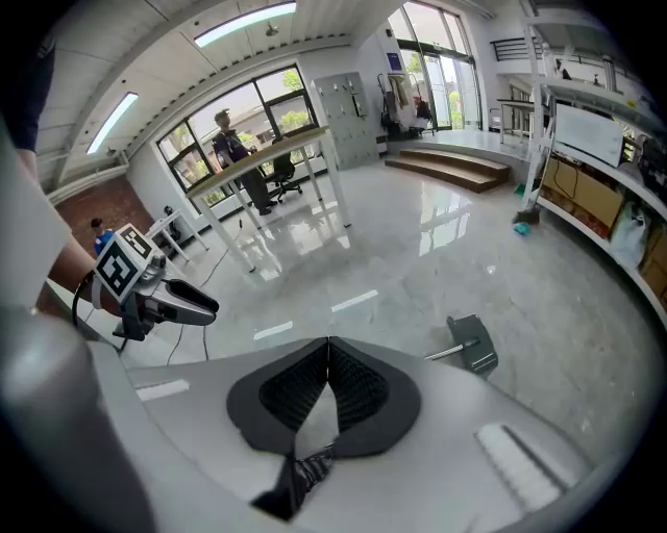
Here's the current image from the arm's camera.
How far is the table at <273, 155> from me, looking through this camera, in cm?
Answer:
approx. 75.0 centimeters
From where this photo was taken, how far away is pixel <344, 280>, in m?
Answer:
approx. 0.892 meters
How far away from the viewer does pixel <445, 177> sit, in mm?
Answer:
approx. 1373 millimeters
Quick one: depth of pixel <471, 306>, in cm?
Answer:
approx. 55.0 centimeters
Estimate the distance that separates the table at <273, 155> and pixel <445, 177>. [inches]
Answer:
approx. 67.6 inches
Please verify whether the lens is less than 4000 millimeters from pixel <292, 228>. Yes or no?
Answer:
yes
